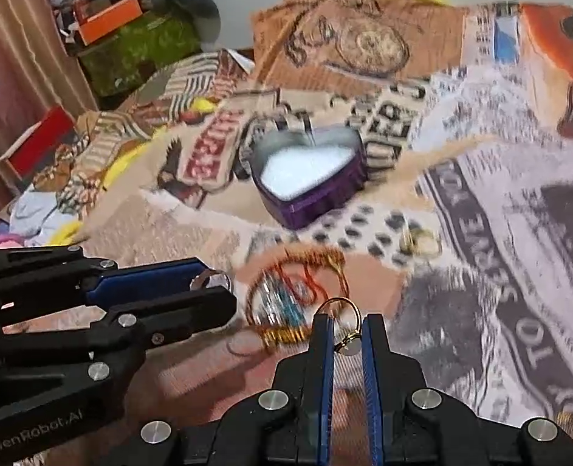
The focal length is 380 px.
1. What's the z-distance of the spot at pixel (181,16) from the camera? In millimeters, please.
Maybe 1526 mm.
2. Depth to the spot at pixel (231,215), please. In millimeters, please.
About 334 mm from the camera.
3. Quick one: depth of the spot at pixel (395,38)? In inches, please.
The camera is 23.0 in from the spot at pixel (395,38).
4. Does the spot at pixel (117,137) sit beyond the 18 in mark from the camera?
Yes
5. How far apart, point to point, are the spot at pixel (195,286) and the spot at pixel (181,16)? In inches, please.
Roughly 69.9 in in a straight line.
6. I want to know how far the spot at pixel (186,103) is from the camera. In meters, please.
The depth is 0.983 m.
